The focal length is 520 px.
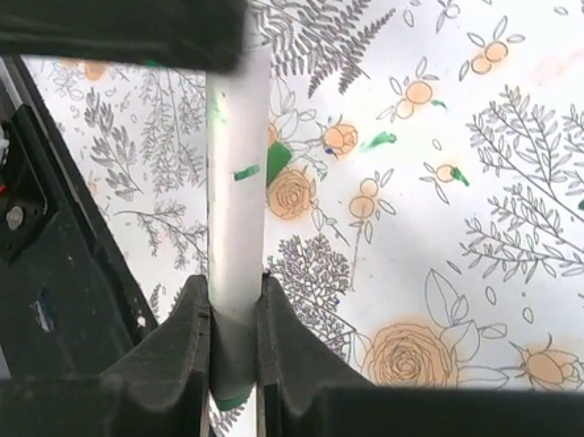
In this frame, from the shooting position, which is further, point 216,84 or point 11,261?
point 11,261

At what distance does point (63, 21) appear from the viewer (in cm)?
7.8

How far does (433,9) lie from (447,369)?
0.554ft

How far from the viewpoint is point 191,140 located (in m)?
0.323

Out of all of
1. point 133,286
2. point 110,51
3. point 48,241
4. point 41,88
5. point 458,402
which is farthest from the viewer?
point 41,88

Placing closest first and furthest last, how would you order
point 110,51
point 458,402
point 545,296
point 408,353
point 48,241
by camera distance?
point 458,402
point 110,51
point 545,296
point 408,353
point 48,241

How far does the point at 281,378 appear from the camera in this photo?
0.254 ft

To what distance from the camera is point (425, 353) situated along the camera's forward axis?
23.0cm

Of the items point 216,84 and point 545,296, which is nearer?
point 216,84

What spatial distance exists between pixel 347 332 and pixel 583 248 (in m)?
0.104

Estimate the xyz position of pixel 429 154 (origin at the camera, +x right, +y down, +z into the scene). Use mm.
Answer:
(63, -29, 246)

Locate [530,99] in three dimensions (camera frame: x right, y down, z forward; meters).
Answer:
(0.100, -0.050, 0.229)

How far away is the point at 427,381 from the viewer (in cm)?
22.7

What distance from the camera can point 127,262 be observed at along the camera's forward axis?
0.332m

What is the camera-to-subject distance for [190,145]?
0.323 metres

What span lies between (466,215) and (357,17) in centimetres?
12.2

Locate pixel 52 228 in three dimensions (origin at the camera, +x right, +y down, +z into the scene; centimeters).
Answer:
(-18.5, 0.8, 38.4)

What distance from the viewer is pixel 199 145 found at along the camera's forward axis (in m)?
0.319

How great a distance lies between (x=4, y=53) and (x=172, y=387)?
5.8cm

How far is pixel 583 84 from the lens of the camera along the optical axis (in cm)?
22.0

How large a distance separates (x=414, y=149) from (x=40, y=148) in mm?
306

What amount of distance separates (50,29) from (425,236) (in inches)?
7.59

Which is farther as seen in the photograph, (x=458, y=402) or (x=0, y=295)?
(x=0, y=295)
